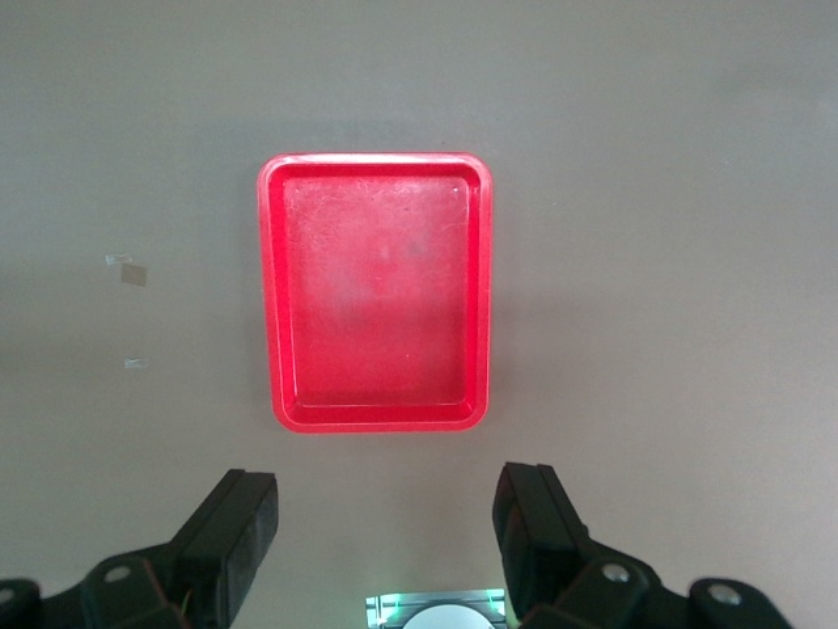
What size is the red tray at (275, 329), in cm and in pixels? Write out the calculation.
Real span ≈ 32.9 cm
Edges: (374, 155), (374, 431)
Span in the image = 431 − 155 = 276 px
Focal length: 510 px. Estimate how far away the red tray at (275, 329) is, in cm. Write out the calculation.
Depth = focal length × real span / span in the image = 510 × 32.9 / 276 = 60.8 cm
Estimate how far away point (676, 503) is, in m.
0.695
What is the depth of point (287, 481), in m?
0.672
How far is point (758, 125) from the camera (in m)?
0.590
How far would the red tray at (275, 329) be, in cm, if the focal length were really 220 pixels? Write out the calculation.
Depth = focal length × real span / span in the image = 220 × 32.9 / 276 = 26.2 cm
